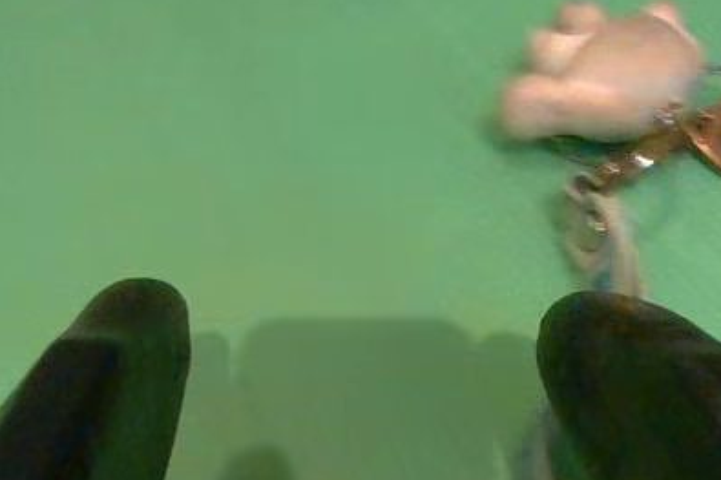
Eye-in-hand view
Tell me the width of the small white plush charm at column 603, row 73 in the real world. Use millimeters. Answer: 35
